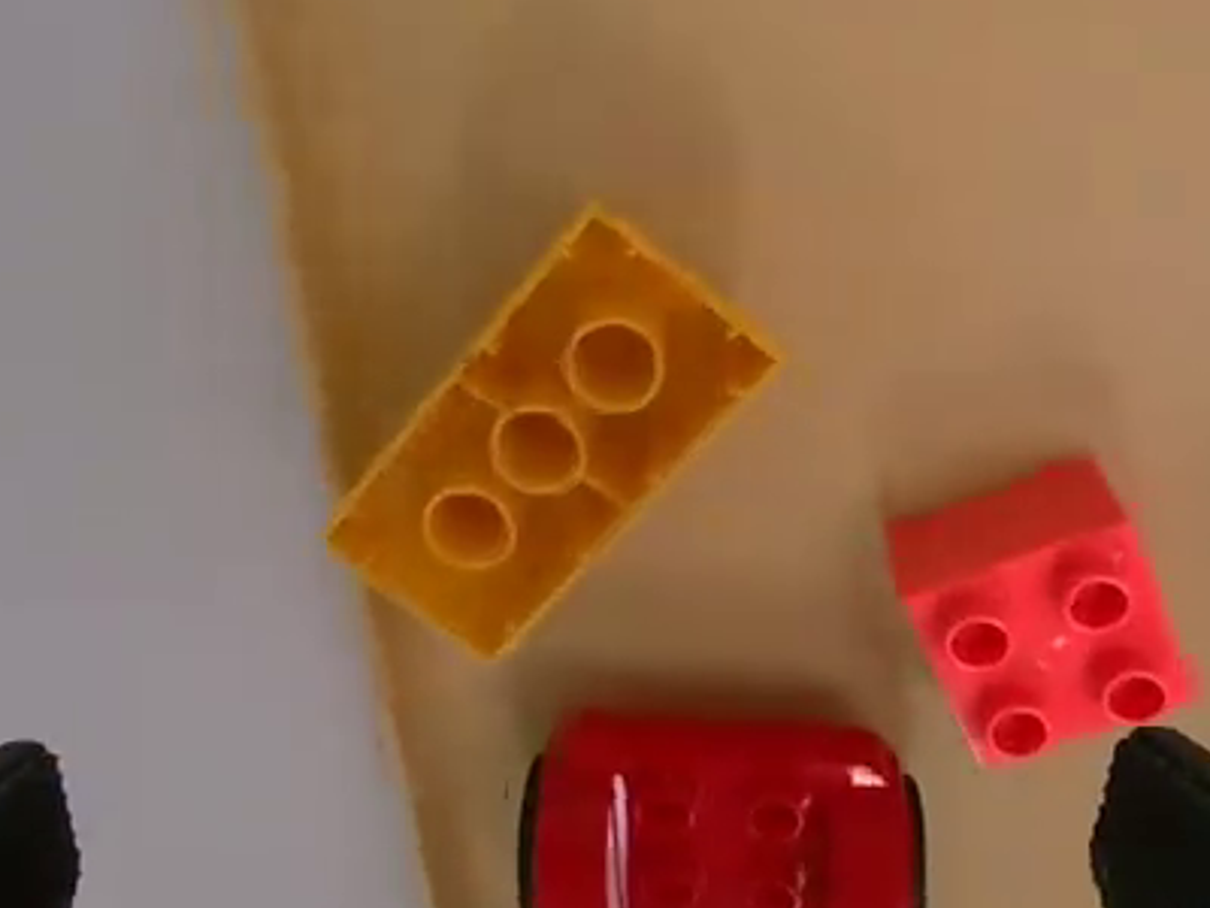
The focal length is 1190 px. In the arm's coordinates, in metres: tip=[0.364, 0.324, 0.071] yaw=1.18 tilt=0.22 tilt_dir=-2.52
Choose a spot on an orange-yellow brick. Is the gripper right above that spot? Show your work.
Orange-yellow brick: pixel (555, 434)
Going straight down, the gripper lands at: (685, 460)
Error right in the picture ~ -0.019 m
Error up in the picture ~ 0.001 m
Picture right, in the arm's axes = (cos(yaw), sin(yaw)) = (cos(1.18), sin(1.18)) = (0.381, 0.925)
Picture up, in the arm's axes = (-sin(yaw), cos(yaw)) = (-0.925, 0.381)
Move = error right * picture right + error up * picture up = -0.019 * (0.381, 0.925) + 0.001 * (-0.925, 0.381) = (-0.008, -0.017) m
Target = tip + move = (0.364, 0.324) + (-0.008, -0.017) = (0.356, 0.307) m
Distance to move = sqrt((-0.008)**2 + (-0.017)**2) = 0.019 m
Lined up (within 0.02 m)? 0.019 < 0.02, so yes
